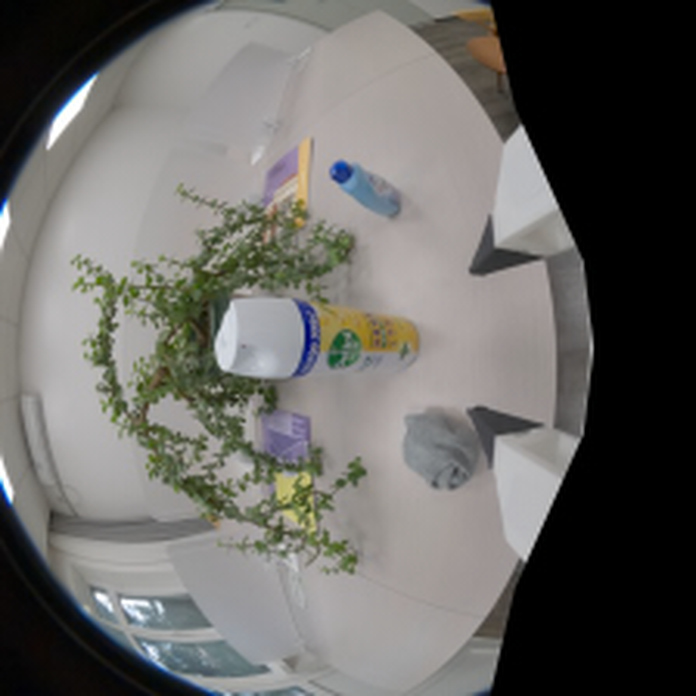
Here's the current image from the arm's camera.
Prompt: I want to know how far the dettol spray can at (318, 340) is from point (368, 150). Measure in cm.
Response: 36.9 centimetres

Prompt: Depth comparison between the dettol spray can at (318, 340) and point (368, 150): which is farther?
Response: point (368, 150)

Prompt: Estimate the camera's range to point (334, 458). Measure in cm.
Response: 41.2 centimetres

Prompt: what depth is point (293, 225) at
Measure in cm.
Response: 46.4 centimetres

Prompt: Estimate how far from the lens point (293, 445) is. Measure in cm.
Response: 48.5 centimetres

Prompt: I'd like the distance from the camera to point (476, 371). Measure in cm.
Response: 26.0 centimetres

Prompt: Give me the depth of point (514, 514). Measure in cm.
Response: 7.0 centimetres

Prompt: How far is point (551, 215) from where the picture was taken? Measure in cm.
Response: 5.6 centimetres

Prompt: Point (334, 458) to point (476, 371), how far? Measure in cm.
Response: 26.8 centimetres

